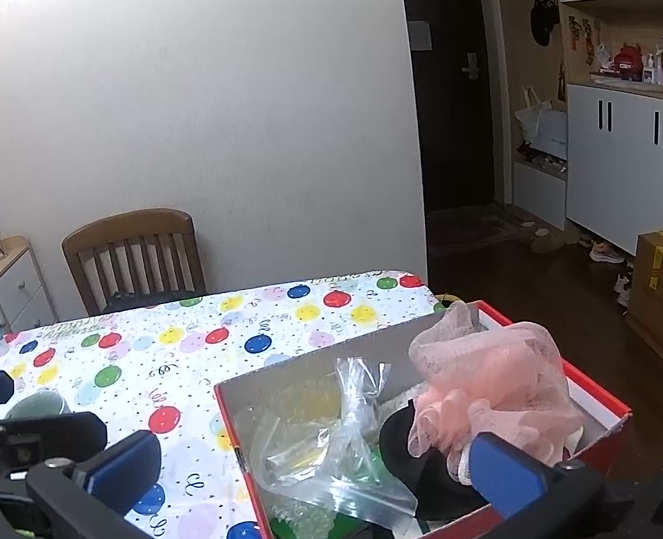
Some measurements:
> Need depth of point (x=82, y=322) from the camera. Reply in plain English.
Estimated at 757 mm.
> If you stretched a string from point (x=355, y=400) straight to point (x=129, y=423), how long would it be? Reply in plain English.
Around 293 mm.
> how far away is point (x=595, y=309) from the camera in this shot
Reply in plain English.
About 1889 mm from the camera.
